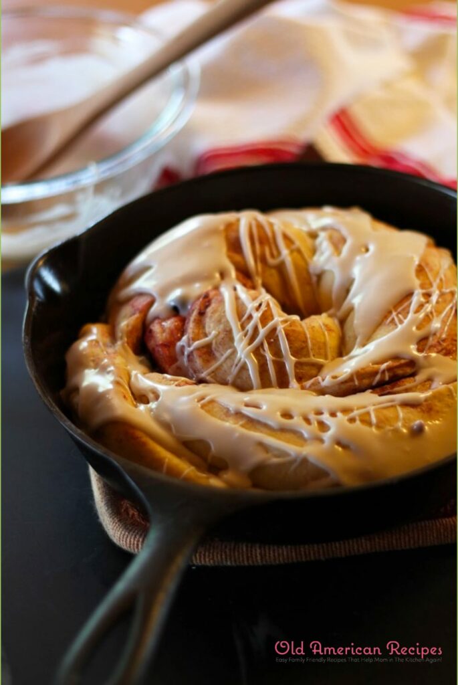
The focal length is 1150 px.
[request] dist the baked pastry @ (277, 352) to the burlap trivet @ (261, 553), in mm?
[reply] 103 millimetres
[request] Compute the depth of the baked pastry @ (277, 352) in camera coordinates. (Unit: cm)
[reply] 59.9 centimetres
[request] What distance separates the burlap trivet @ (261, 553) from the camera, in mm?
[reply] 583 millimetres
